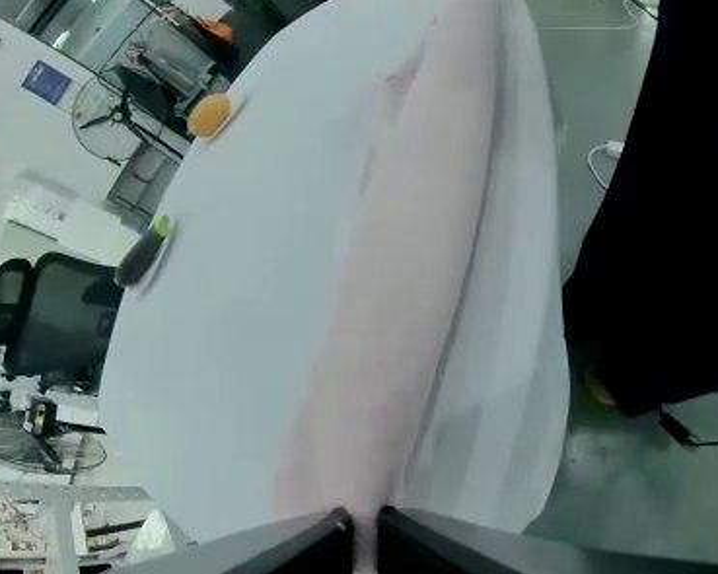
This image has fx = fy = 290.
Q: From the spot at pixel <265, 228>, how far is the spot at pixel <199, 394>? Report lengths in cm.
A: 16.0 centimetres
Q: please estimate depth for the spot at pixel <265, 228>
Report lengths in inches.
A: 10.5 inches
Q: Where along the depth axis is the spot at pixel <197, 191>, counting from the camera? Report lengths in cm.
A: 44.3 centimetres
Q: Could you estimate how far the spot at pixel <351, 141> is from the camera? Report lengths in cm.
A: 25.8 centimetres
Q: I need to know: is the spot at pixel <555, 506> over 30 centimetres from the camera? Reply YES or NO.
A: YES
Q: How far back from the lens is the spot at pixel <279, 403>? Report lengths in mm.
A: 170 millimetres
